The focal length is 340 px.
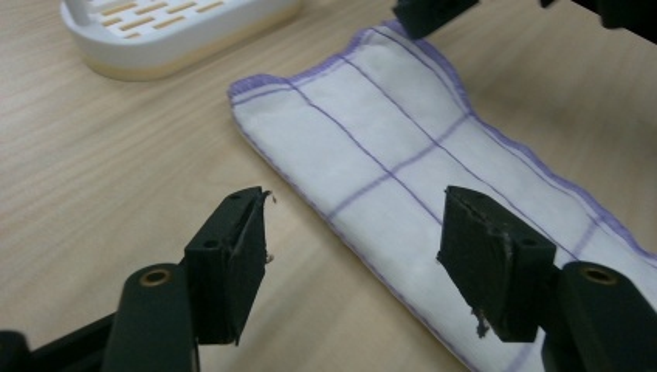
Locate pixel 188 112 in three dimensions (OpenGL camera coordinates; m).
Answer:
(-0.079, 0.042, -0.188)

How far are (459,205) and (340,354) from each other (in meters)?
0.082

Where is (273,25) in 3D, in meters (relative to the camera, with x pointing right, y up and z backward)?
(-0.041, 0.118, -0.246)

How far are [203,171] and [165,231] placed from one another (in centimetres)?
3.6

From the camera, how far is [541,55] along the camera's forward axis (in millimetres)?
294

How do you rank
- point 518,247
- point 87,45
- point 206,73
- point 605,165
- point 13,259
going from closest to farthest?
point 518,247 < point 13,259 < point 87,45 < point 206,73 < point 605,165

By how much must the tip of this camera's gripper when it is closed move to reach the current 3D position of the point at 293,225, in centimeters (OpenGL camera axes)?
(-2.6, -1.1, -4.9)

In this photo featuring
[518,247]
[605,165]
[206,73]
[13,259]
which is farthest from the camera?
[605,165]

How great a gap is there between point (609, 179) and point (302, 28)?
0.238 meters

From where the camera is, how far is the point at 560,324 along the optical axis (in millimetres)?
63

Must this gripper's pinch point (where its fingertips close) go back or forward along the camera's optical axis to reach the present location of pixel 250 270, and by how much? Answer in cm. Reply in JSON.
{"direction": "back", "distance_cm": 3.1}

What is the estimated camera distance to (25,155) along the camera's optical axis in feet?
0.515

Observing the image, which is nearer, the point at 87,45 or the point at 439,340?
the point at 439,340

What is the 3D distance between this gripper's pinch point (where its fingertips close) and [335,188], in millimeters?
65

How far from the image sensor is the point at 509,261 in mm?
70

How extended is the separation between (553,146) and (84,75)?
299 mm

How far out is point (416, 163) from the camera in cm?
19.8

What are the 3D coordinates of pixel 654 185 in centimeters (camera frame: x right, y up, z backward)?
(22.1, 0.1, -22.7)

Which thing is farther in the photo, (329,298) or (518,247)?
(329,298)

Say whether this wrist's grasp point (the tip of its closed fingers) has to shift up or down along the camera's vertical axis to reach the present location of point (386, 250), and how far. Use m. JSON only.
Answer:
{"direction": "down", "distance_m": 0.024}

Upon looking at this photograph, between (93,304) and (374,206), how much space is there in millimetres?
129

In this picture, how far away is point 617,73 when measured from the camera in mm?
300

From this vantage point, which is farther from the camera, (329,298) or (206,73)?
(206,73)

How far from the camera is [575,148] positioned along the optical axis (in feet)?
0.765

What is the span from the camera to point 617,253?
0.189 meters

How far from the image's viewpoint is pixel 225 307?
2.70 inches

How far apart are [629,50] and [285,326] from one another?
0.414m
